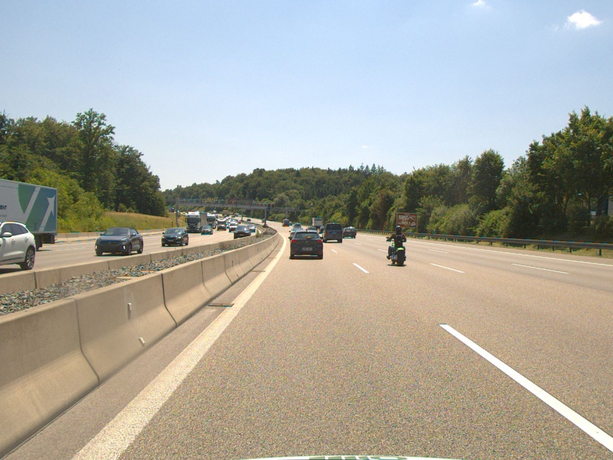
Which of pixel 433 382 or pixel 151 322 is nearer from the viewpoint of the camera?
pixel 433 382

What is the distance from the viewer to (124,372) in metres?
6.60

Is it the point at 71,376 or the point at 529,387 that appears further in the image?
the point at 529,387

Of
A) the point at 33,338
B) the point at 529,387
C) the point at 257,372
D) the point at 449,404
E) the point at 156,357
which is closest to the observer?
the point at 33,338

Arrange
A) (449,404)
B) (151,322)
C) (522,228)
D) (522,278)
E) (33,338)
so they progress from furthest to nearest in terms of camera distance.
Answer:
(522,228), (522,278), (151,322), (449,404), (33,338)

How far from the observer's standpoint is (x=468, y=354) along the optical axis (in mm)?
7659

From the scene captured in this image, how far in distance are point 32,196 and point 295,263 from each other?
2036 cm

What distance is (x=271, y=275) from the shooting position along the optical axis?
65.5 feet

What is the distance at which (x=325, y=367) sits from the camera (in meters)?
6.89

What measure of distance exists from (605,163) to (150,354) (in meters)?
48.6

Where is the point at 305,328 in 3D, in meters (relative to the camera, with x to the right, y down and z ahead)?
(-0.02, 1.44, 9.54)

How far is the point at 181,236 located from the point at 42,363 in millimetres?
47773

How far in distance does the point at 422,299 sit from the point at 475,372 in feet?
23.0

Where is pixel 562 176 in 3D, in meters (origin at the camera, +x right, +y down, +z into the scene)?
(23.10, -4.56, 55.16)

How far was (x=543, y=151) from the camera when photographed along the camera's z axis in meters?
61.0

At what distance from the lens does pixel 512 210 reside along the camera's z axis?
6519cm

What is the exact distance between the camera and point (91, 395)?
18.3 ft

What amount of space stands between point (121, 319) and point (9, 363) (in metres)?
2.68

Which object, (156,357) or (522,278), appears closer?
(156,357)

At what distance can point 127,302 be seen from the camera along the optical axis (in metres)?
7.54

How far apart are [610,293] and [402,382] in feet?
33.9

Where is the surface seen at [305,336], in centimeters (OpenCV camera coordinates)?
(-1, 145, 889)

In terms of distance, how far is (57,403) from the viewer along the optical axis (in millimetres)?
4989
